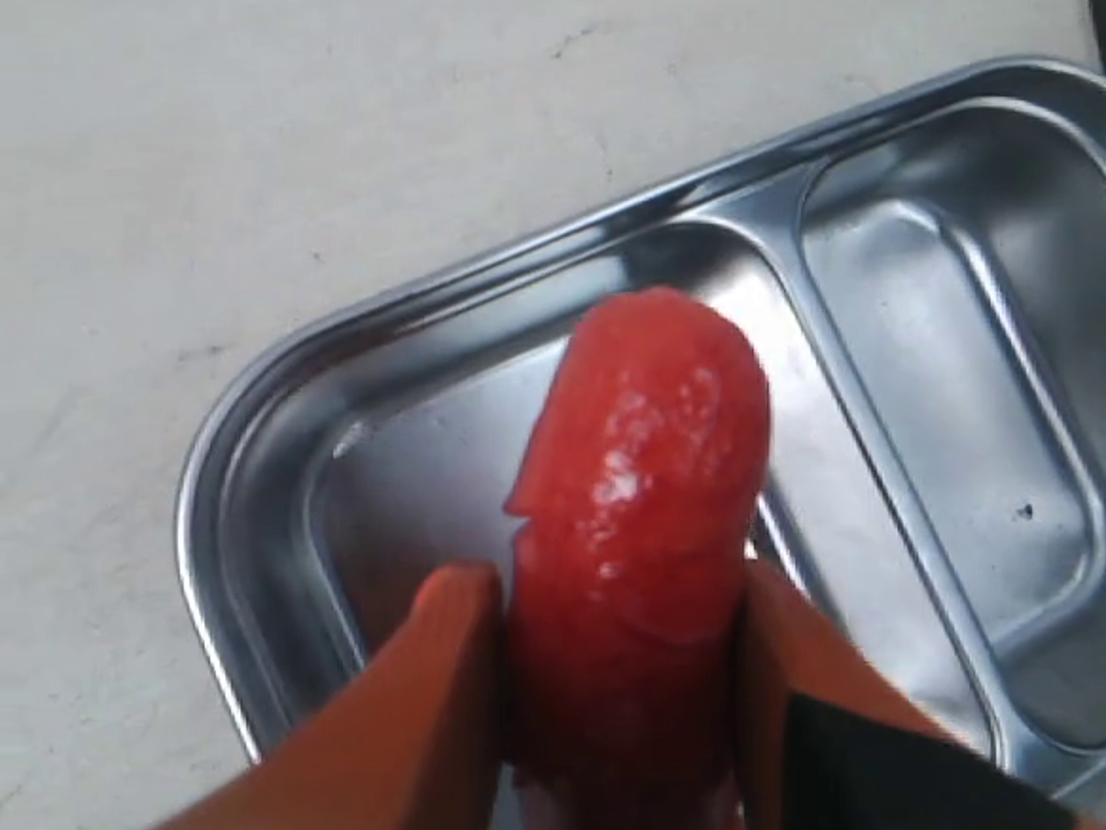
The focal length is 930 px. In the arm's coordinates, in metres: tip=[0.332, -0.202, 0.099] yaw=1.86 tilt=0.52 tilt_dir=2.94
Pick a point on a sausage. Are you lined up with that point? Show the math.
Sausage: pixel (642, 429)
Where the gripper would land: (496, 560)
Error right in the picture ≈ -0.005 m, after correcting for the viewing angle (in raw pixels, the point is right of the landing spot)
Error up in the picture ≈ 0.025 m
Picture right, in the arm's axes = (cos(yaw), sin(yaw)) = (cos(1.86), sin(1.86)) = (-0.285, 0.958)
Picture up, in the arm's axes = (-sin(yaw), cos(yaw)) = (-0.958, -0.285)
Move = error right * picture right + error up * picture up = -0.005 * (-0.285, 0.958) + 0.025 * (-0.958, -0.285) = (-0.023, -0.012) m
New position = tip + move = (0.332, -0.202) + (-0.023, -0.012) = (0.309, -0.214) m
Length of the move = sqrt((-0.023)^2 + (-0.012)^2) = 0.026 m
Lined up (within 0.02 m)? 0.026 >= 0.02, so no
